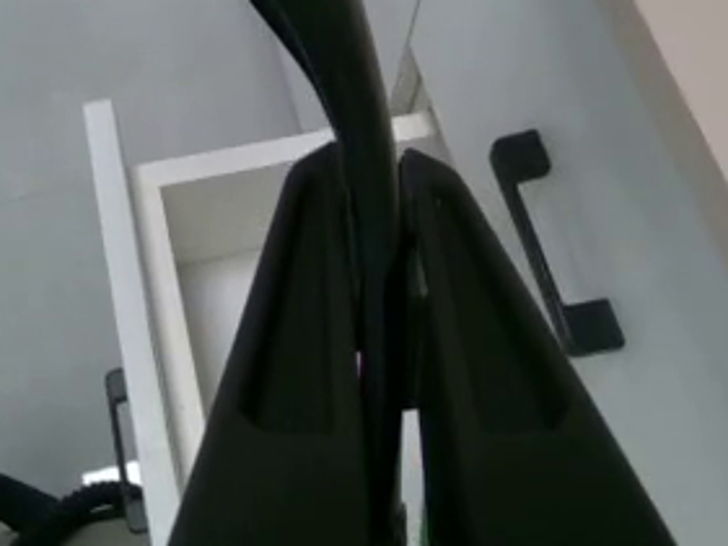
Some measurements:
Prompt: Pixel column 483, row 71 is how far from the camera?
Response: Around 0.415 meters.

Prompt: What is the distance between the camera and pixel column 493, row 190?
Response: Around 0.439 meters.

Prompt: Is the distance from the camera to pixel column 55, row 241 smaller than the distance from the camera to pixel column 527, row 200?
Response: Nope.

